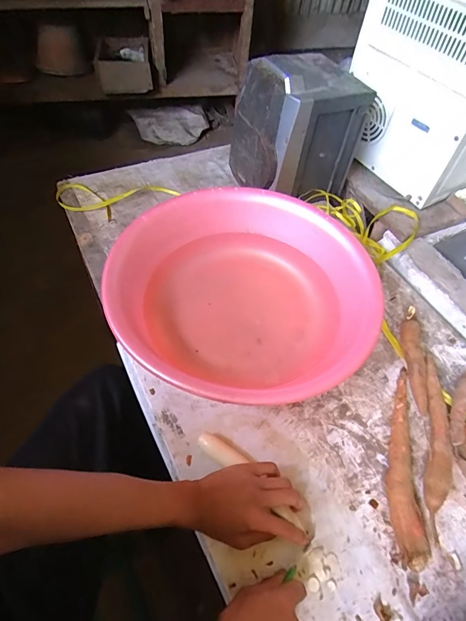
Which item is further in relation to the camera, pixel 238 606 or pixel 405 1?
pixel 405 1

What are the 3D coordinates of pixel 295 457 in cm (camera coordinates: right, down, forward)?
(8.8, 20.8, 52.7)

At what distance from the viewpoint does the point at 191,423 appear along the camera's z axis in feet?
1.81

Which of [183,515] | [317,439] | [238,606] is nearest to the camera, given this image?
[238,606]

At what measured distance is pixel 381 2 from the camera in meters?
0.72

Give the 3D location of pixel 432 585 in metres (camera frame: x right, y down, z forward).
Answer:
(0.244, 0.337, 0.456)

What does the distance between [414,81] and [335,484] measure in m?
0.76

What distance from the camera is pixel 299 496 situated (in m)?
0.46

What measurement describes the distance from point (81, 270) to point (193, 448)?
1311mm

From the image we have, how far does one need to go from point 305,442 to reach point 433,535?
0.612 feet

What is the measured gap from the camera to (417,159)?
31.14 inches

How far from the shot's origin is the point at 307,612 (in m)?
0.43

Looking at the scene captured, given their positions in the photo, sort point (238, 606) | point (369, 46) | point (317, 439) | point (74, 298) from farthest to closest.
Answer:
1. point (74, 298)
2. point (369, 46)
3. point (317, 439)
4. point (238, 606)

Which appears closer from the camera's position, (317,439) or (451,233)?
(317,439)

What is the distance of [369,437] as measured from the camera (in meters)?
0.56

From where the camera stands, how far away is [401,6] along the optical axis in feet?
2.37

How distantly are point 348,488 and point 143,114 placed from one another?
2.11 metres

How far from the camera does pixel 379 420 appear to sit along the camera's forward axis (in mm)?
576

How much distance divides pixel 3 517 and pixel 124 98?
206.3 centimetres

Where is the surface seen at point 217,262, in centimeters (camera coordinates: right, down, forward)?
(-2.9, -9.0, 69.7)

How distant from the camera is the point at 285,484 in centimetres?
46.4

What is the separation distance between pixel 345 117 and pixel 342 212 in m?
0.18

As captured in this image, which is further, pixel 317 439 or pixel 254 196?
pixel 254 196
